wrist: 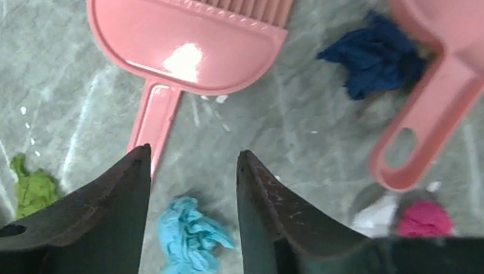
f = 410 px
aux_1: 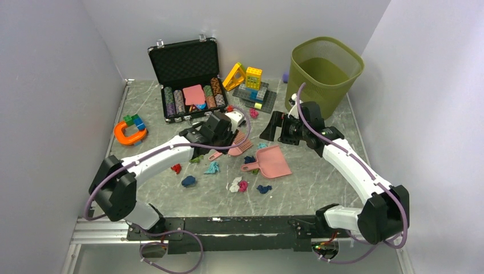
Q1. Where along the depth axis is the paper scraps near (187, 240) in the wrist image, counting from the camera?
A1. 24.7 cm

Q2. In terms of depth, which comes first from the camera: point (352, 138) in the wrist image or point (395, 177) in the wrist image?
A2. point (395, 177) in the wrist image

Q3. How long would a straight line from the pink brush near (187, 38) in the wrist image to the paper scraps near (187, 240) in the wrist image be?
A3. 11.9 cm

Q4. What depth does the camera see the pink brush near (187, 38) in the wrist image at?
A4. 24.1 cm

